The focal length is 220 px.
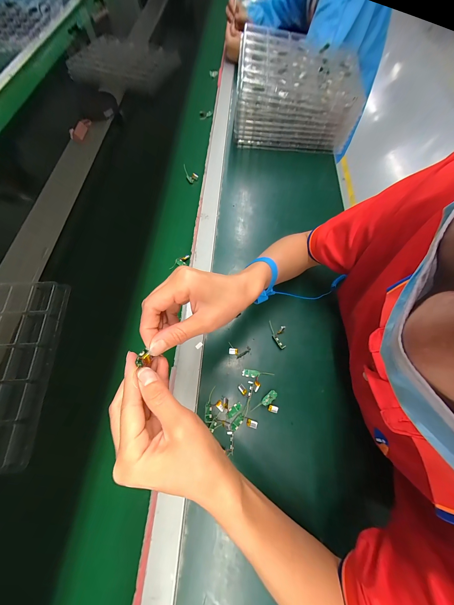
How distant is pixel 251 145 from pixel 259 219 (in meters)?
0.242

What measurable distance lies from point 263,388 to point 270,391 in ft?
0.037

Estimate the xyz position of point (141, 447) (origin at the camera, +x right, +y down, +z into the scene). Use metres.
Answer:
(-0.062, 0.106, 0.157)

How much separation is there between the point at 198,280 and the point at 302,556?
0.289m

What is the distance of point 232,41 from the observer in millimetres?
738

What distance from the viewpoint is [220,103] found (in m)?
0.658

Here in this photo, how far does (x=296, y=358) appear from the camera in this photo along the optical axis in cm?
37.3

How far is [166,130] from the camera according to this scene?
0.691 metres

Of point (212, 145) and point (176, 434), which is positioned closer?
point (176, 434)

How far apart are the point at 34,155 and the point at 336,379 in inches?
52.51

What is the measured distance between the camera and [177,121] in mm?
674

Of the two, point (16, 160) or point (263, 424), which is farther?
point (16, 160)

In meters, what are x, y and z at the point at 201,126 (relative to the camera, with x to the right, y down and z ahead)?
(-0.079, -0.540, 0.662)

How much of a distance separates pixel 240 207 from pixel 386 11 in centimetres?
66.0

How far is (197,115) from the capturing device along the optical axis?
2.170 ft

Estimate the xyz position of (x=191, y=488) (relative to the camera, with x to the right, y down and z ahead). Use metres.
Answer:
(-0.026, 0.138, 0.160)

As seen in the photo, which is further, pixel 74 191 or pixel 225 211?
pixel 74 191

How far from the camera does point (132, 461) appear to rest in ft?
0.493

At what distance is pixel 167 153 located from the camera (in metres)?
0.721

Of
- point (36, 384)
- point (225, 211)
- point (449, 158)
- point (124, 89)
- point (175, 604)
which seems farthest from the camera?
point (124, 89)

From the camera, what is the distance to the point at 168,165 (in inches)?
29.15

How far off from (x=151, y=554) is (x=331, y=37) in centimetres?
102.6

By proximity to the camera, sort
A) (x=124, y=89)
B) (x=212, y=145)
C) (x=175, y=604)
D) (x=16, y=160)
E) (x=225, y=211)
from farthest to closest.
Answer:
1. (x=16, y=160)
2. (x=124, y=89)
3. (x=212, y=145)
4. (x=225, y=211)
5. (x=175, y=604)
